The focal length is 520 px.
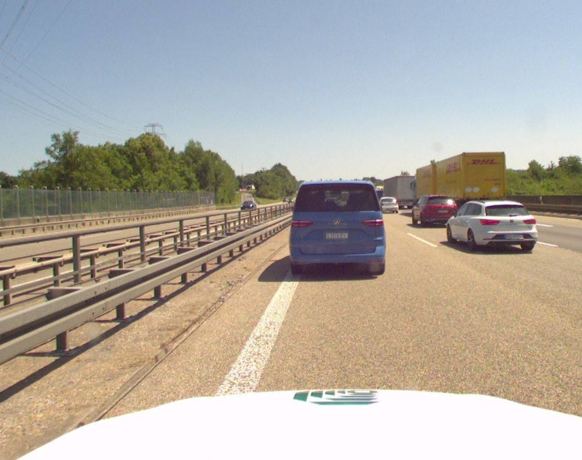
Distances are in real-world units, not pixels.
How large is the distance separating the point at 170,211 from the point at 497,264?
7010 cm

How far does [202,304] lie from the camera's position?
24.3 ft

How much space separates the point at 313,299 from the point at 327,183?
2634 millimetres

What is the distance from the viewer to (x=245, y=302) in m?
7.78

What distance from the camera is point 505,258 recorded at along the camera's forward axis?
12510mm

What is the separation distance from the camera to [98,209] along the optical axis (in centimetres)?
5498

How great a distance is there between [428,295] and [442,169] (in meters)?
28.7

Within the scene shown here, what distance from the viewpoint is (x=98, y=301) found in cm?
516

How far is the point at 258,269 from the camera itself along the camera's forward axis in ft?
37.3

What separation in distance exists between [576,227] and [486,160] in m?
7.38

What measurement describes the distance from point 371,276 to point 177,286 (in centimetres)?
357

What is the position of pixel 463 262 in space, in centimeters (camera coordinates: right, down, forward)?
(404, 73, 1179)

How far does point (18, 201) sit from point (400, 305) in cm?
4065

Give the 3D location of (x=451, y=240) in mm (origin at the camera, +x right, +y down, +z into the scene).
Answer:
(5344, 323, 16790)

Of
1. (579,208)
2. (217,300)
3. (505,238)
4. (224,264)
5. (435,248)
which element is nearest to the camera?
(217,300)

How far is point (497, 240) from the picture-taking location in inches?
526

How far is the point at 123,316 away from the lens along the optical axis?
259 inches

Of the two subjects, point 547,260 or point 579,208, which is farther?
point 579,208

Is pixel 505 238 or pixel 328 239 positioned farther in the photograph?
pixel 505 238

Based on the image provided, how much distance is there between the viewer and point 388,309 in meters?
7.05

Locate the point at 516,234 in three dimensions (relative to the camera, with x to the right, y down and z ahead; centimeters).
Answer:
(594, 11, 1319)

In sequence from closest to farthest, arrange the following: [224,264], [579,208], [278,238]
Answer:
1. [224,264]
2. [278,238]
3. [579,208]

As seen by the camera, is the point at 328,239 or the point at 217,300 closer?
the point at 217,300
